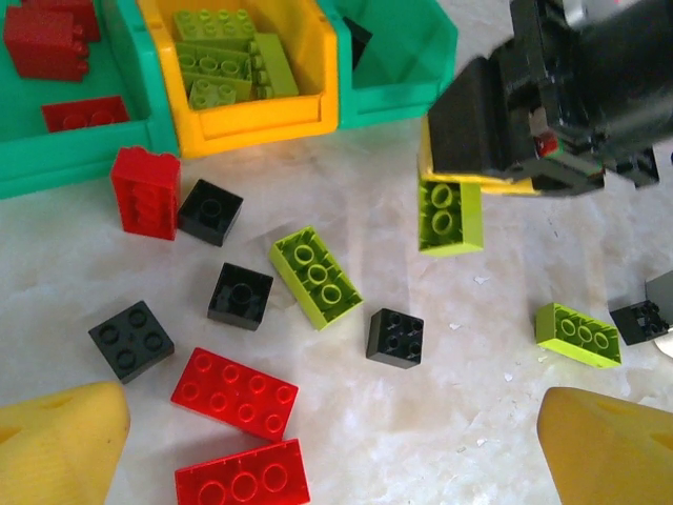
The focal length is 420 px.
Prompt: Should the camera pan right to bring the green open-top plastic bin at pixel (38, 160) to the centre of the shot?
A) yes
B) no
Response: B

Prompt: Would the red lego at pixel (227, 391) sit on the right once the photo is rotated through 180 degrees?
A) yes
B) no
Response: A

